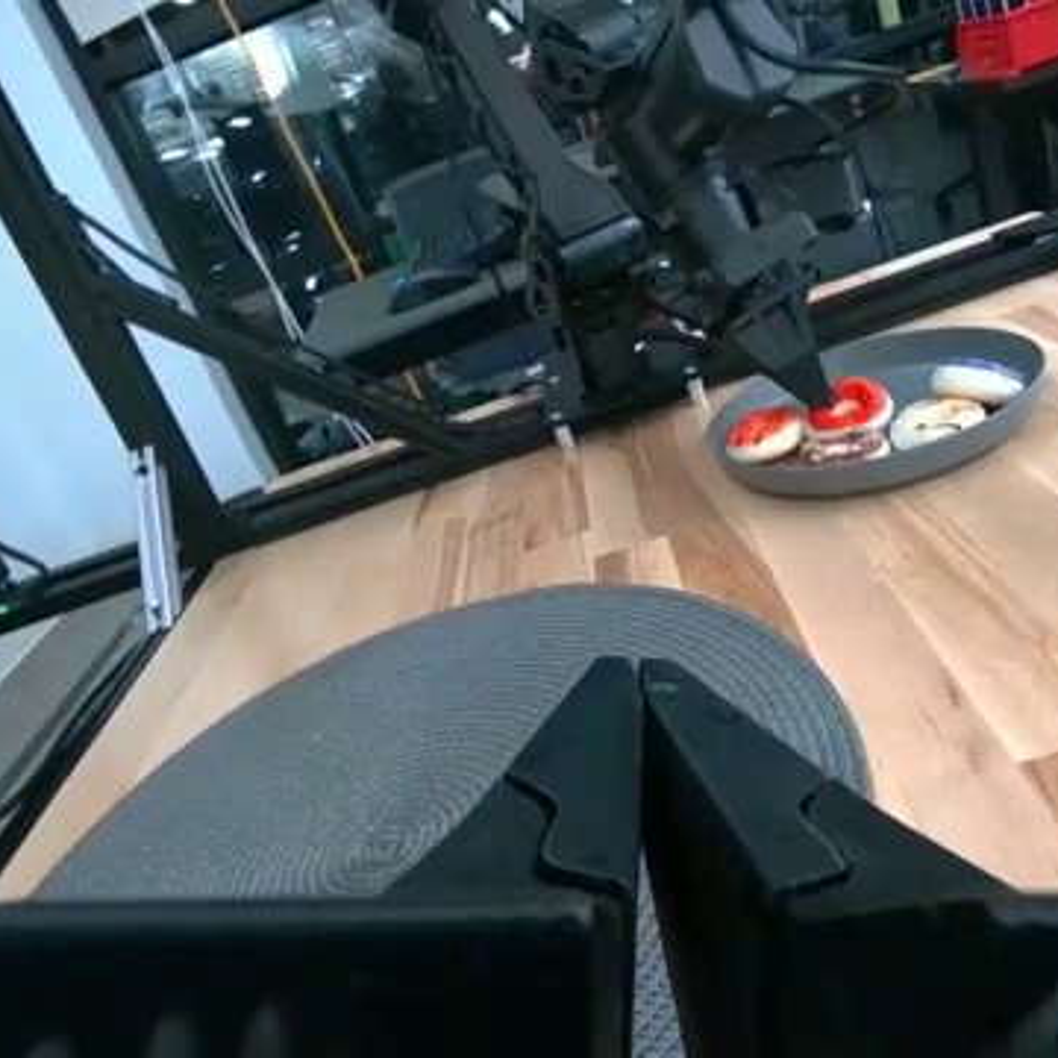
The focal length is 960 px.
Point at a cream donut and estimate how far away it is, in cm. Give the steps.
Location: (933, 421)
Edges: (888, 434), (980, 403)
Span in pixels = sqrt((980 - 888)**2 + (434 - 403)**2) = 97 px
Real span ~ 5.1 cm
Depth = focal length * real span / span in pixels = 960 * 5.1 / 97 = 50.5 cm
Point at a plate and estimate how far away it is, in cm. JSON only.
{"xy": [894, 357], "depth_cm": 63.2}
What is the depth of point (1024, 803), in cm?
28.8
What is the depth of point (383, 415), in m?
0.764
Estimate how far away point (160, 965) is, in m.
0.035
